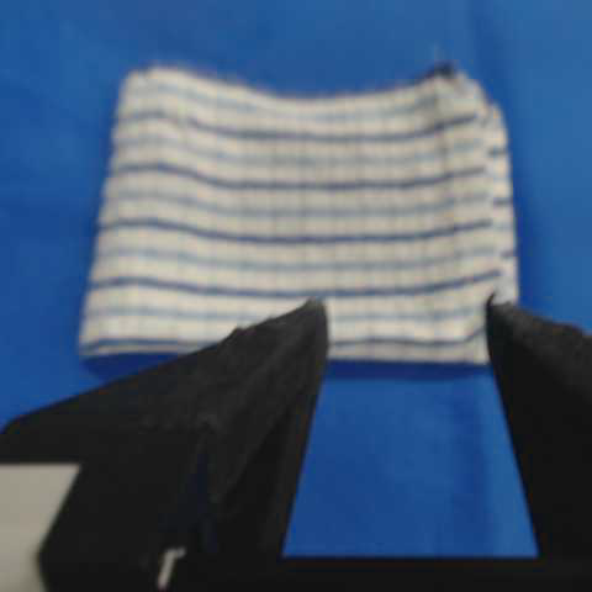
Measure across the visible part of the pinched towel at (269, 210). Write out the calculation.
True size ≈ 18.4 cm
Endpoints: (101, 207), (512, 215)
Apparent size = √((512 - 101)² + (215 - 207)²) = 411 px
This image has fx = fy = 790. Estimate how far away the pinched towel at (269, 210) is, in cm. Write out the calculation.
Distance from the camera = focal length · true size / apparent size = 790 · 18.4 / 411 = 35.4 cm
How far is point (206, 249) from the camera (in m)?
0.345
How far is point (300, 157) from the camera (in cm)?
36.8
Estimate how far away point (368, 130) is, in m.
0.376
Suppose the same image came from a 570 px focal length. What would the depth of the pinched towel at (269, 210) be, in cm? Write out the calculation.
Distance from the camera = focal length · true size / apparent size = 570 · 18.4 / 411 = 25.5 cm
